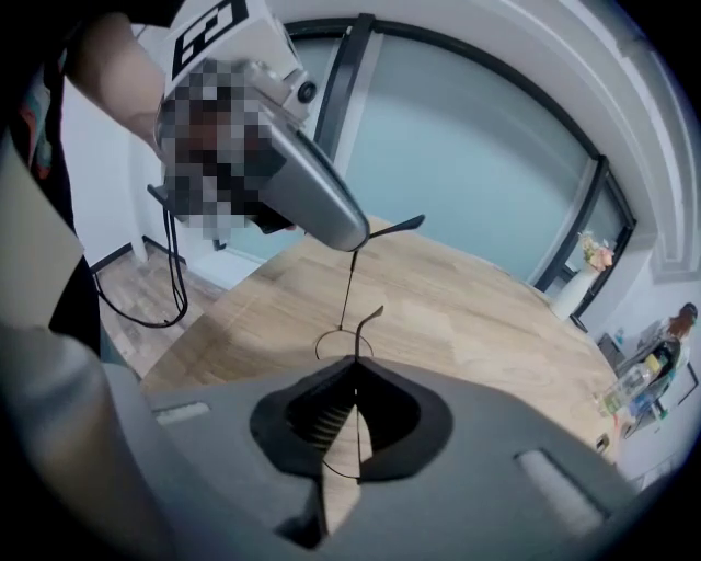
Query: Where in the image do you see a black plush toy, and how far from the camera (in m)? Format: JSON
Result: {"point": null, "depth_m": null}
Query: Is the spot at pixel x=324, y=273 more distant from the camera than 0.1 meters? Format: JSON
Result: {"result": true}
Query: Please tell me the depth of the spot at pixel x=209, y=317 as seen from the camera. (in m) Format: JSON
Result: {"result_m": 0.139}
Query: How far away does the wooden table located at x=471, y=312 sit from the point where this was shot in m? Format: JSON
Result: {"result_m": 0.267}
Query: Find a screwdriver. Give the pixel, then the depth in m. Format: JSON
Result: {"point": null, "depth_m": null}
